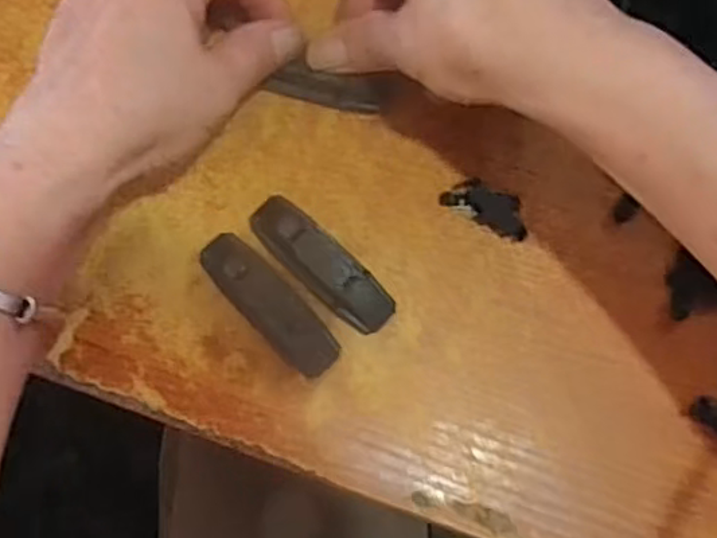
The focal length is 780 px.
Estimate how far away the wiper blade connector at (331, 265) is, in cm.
33.3
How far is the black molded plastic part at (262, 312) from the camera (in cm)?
33.0
